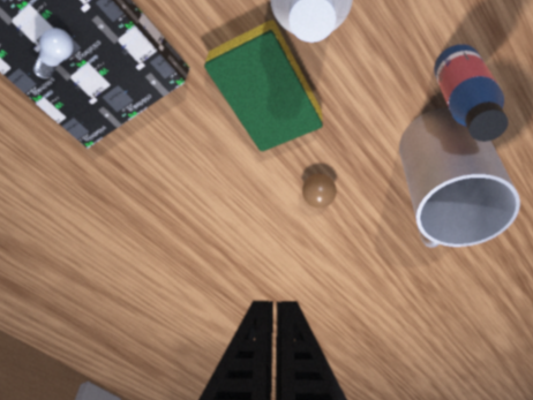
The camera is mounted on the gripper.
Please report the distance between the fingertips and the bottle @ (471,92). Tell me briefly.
roughly 346 millimeters
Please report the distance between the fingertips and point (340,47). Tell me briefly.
roughly 392 millimeters
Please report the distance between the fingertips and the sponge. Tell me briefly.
roughly 370 millimeters
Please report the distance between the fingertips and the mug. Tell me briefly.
roughly 447 millimeters
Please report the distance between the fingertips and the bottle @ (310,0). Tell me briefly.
roughly 243 millimeters
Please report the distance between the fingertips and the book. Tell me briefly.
roughly 400 millimeters
